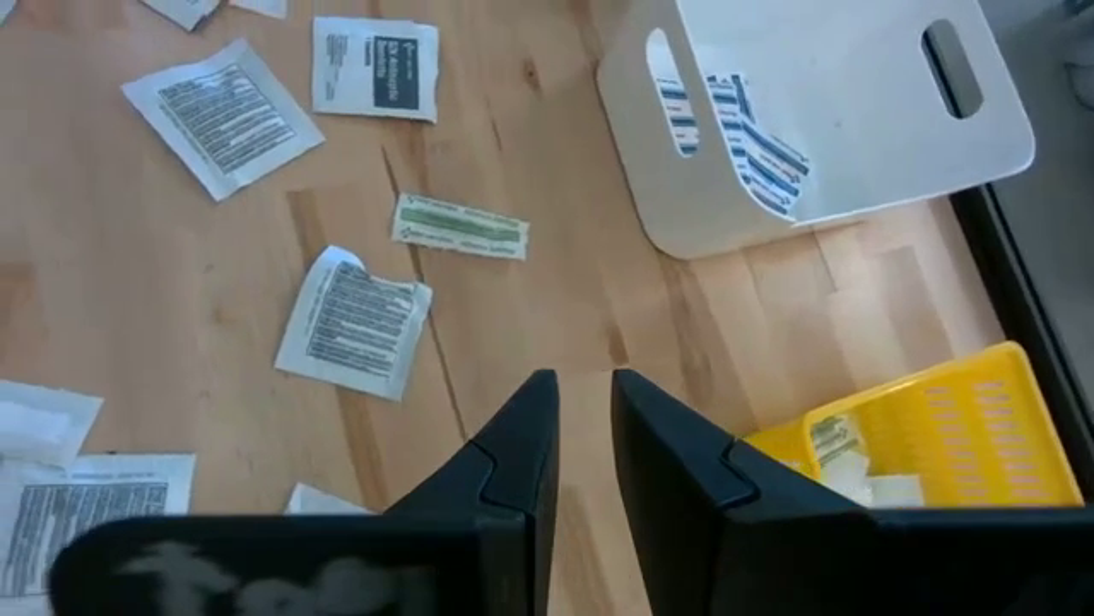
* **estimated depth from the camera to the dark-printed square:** 26 centimeters
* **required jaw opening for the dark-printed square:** 2 centimeters
